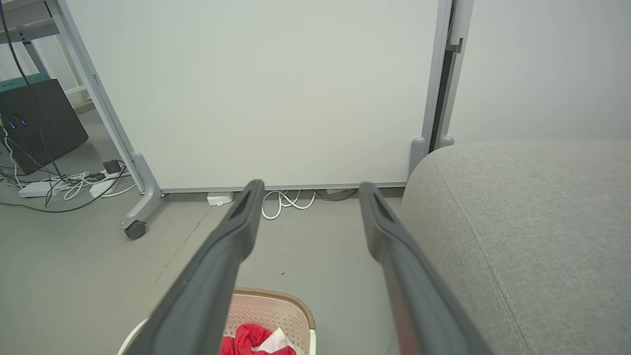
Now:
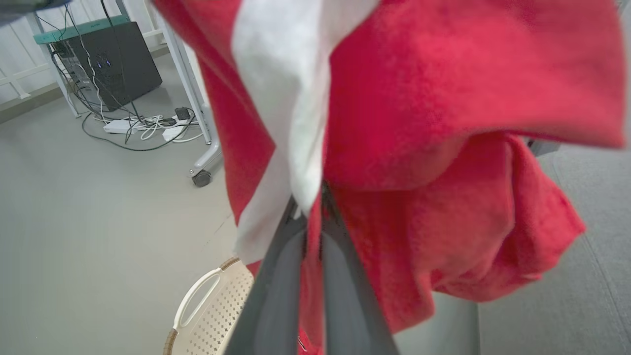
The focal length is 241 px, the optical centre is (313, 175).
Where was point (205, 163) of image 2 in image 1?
[139, 213]
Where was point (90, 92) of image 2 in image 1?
[2, 156]
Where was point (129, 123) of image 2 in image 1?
[49, 184]
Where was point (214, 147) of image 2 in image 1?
[148, 195]
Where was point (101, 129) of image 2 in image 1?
[15, 194]
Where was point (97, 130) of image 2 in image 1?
[10, 196]
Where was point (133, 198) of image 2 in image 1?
[57, 264]
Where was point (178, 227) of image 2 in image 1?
[112, 285]
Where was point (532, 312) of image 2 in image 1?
hidden
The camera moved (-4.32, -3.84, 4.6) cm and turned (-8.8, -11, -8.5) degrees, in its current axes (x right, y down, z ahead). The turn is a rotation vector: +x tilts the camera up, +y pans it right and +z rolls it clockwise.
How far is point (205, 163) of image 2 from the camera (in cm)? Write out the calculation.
In image 1: (139, 213)
Lens distortion: small
Corrected for the turn = (139, 213) rotated by (8.8, 11, 8.5) degrees = (201, 154)
Shift in y = 154 - 163 = -9 px, too small to triangulate
Estimated depth: about 88.7 cm
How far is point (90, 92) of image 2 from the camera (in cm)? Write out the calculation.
In image 1: (2, 156)
Lens distortion: too large to triangulate
Estimated depth: about 149.0 cm
